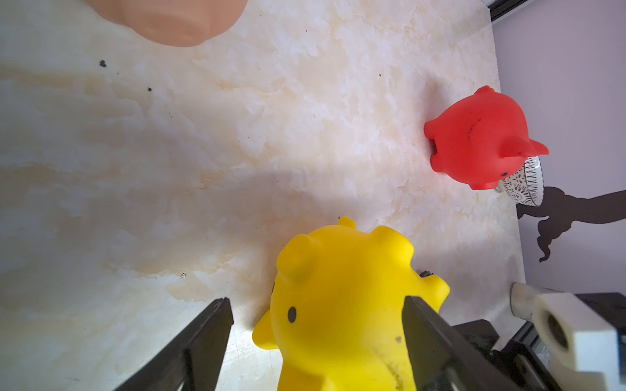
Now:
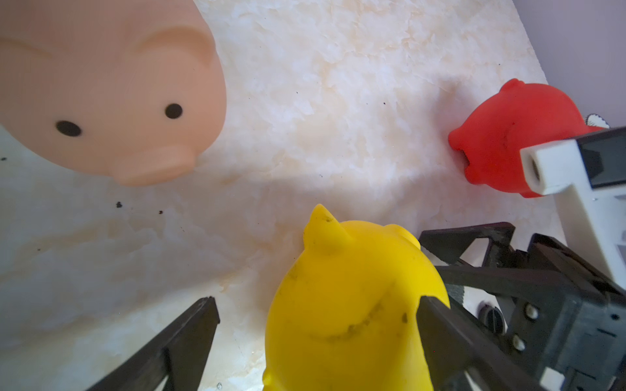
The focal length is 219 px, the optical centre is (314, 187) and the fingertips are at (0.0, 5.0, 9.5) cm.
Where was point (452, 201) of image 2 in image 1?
[417, 179]
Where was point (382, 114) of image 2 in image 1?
[376, 84]
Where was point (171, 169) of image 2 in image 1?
[185, 24]
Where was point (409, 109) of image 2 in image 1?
[399, 89]
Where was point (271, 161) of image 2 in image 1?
[271, 84]
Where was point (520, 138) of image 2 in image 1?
[482, 134]
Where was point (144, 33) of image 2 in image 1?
out of view
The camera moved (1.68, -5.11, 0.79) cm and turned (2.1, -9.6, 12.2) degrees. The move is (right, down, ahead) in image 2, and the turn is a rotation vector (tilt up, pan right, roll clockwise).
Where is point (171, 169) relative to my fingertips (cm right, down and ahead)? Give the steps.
In image 1: (185, 24)
Lens distortion: small, but non-square pixels can throw off triangulation
Depth by eye: about 11.5 cm
Right of the camera = (x - centre x) * depth / focal length = (171 - 314) * 11.5 / 219 = -7.5 cm
Down from the camera = (y - centre y) * depth / focal length = (169 - 187) * 11.5 / 219 = -0.9 cm
Offset = (right, down, depth) - fingertips = (-7.5, -0.9, 11.5) - (0.0, 5.0, 9.5) = (-7.5, -5.9, 2.0) cm
Between the fingers? no
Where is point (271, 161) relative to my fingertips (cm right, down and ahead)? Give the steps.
In image 1: (271, 84)
Lens distortion: small, but non-square pixels can throw off triangulation
Depth by eye: about 19.9 cm
Right of the camera = (x - centre x) * depth / focal length = (271 - 314) * 19.9 / 219 = -3.9 cm
Down from the camera = (y - centre y) * depth / focal length = (161 - 187) * 19.9 / 219 = -2.4 cm
Offset = (right, down, depth) - fingertips = (-3.9, -2.4, 19.9) - (0.0, 5.0, 9.5) = (-3.9, -7.4, 10.4) cm
Between the fingers? no
